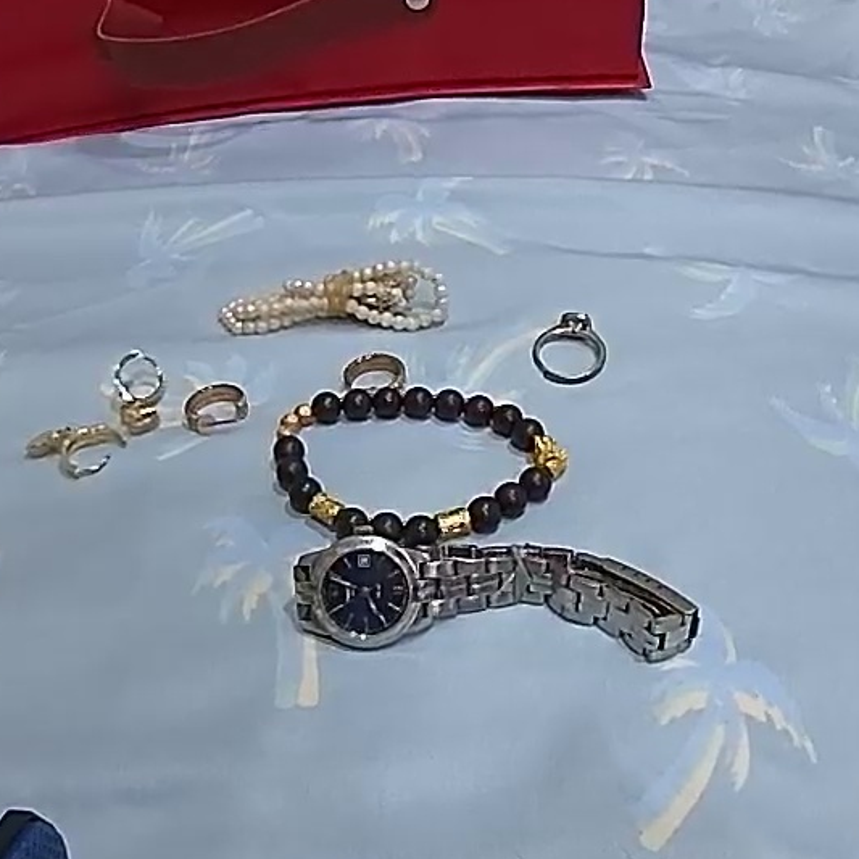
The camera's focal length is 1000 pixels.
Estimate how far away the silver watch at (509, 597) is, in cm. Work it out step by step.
True size: about 8.6 cm
Endpoints: (296, 588), (695, 606)
Size in the image = sqrt((695 - 296)^2 + (606 - 588)^2) = 399 px
Distance from the camera = focal length * true size / size in the image = 1000 * 8.6 / 399 = 21.6 cm
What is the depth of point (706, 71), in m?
0.43
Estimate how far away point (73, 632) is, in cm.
21.9
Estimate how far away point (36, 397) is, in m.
0.28
